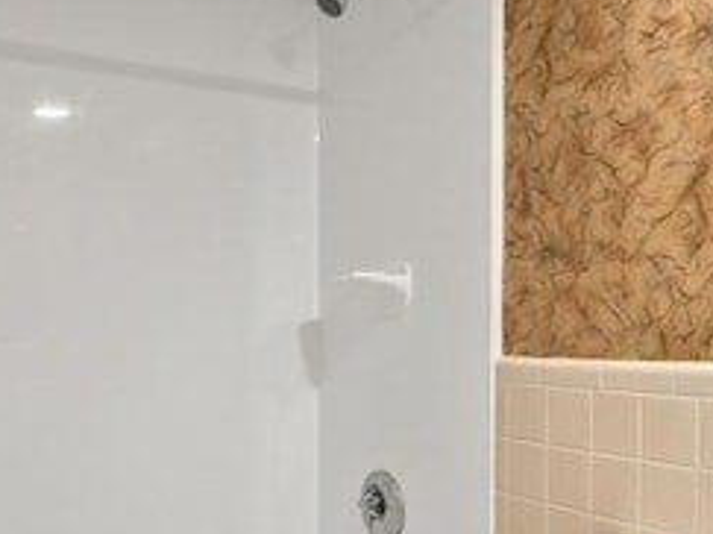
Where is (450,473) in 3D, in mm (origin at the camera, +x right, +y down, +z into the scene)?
(212, 473, 1882)

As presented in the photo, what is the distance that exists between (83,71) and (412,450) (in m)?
1.23

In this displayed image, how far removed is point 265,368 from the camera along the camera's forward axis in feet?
7.74

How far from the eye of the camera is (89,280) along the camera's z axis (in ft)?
6.95

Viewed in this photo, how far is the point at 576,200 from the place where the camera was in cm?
166

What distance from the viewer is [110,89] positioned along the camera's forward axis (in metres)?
2.17

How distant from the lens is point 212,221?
7.56 feet

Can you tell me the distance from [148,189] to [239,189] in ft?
0.84

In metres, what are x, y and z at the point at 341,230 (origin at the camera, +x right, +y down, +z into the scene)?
(-0.04, -0.09, 2.35)

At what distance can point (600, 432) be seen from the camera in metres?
1.51

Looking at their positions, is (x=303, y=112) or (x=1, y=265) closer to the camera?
(x=1, y=265)

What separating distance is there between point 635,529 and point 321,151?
55.8 inches

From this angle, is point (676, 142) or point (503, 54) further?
point (503, 54)

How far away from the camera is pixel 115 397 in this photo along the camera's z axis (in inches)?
84.0

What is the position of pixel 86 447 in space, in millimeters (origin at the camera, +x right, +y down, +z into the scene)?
(-673, 454, 2080)

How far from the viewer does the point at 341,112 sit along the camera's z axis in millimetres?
2371

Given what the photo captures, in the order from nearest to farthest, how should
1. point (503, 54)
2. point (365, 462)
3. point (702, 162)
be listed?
point (702, 162)
point (503, 54)
point (365, 462)

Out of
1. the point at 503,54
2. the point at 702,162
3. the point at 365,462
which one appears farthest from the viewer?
the point at 365,462

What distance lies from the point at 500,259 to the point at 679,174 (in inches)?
18.2

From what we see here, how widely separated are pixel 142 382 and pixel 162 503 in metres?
0.32

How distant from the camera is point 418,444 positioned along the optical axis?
1.99 meters

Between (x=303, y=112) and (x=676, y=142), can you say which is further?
(x=303, y=112)

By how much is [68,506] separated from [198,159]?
37.3 inches
